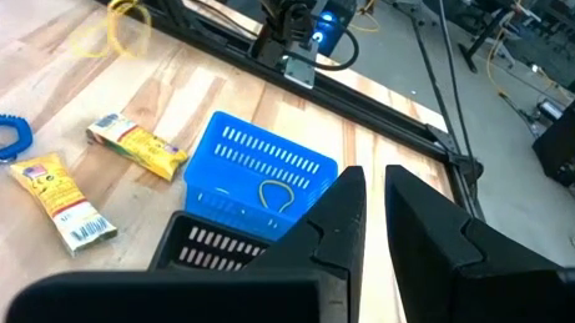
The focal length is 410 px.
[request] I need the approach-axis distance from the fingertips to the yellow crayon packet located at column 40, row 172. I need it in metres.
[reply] Approx. 0.195 metres
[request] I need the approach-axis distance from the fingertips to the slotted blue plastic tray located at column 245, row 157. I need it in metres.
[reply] Approx. 0.326 metres
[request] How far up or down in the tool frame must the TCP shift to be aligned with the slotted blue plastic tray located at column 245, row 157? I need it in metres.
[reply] 0.151 metres down
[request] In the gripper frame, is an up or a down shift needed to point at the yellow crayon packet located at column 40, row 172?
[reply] Down
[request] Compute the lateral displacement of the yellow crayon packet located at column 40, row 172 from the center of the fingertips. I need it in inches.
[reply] 10.2 inches to the left
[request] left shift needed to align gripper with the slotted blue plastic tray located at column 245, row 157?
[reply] Yes
